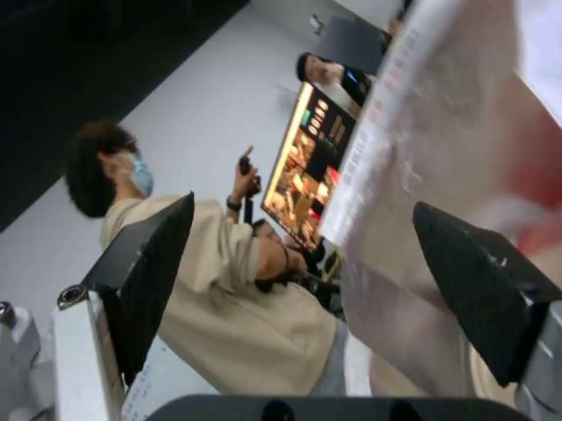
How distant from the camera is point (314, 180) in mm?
1389

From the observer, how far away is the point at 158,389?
2.155 m

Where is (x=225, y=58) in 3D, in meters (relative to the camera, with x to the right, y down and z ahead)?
(-0.906, -1.865, 4.584)

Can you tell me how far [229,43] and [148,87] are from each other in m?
1.566

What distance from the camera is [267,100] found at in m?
4.420

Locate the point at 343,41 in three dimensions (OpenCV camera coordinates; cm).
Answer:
(36.6, -75.7, 167.0)

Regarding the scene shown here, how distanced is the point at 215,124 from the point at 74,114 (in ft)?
5.264

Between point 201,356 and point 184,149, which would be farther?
point 184,149

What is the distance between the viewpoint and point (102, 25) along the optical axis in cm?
334.2

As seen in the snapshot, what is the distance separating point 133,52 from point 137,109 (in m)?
0.606

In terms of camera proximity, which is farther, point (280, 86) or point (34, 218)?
point (280, 86)

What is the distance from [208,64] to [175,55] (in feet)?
1.603

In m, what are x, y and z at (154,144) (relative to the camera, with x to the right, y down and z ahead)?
(-1.561, -0.627, 3.465)

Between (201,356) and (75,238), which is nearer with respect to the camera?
(201,356)

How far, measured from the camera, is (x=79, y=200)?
1.012 metres

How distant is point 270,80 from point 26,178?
10.805 feet

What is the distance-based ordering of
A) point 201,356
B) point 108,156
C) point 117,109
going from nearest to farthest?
point 201,356, point 108,156, point 117,109

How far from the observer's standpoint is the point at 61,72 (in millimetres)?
3012

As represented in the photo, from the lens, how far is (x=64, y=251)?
8.491 feet

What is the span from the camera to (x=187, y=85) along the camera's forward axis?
4085mm

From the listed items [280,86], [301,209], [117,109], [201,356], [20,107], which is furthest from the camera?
[280,86]

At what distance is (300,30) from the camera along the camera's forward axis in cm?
527.4

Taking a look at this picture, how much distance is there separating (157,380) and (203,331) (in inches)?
68.76
